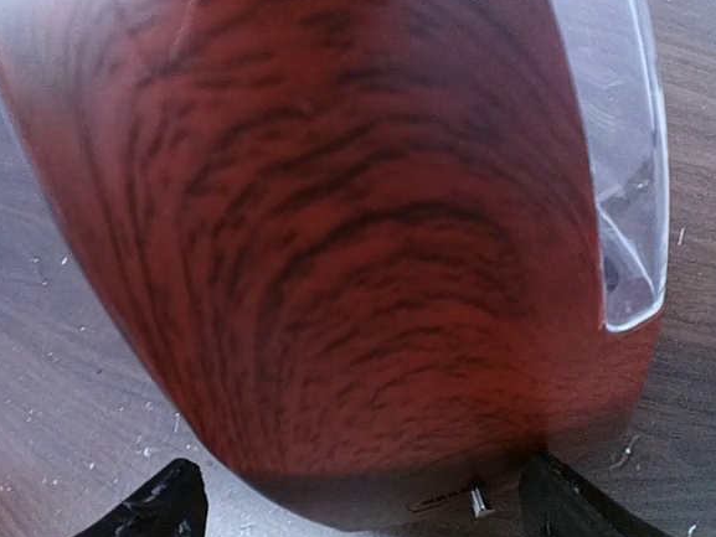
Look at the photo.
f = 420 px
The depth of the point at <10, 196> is 25.9 cm.
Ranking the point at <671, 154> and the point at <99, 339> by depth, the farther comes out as the point at <99, 339>.
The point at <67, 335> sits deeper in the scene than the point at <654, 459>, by 7.5 cm.
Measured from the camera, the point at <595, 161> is 16.8 cm away.
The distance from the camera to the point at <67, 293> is 20.6 cm.
